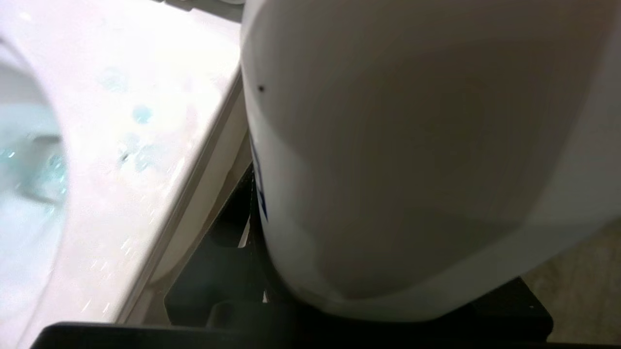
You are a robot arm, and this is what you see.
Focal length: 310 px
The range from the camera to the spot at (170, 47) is 22.8 cm.
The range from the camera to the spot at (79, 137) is 22.5 cm.
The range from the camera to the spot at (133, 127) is 22.8 cm.
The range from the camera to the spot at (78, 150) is 22.6 cm.
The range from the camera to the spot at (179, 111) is 23.2 cm.
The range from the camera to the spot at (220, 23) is 23.3 cm.
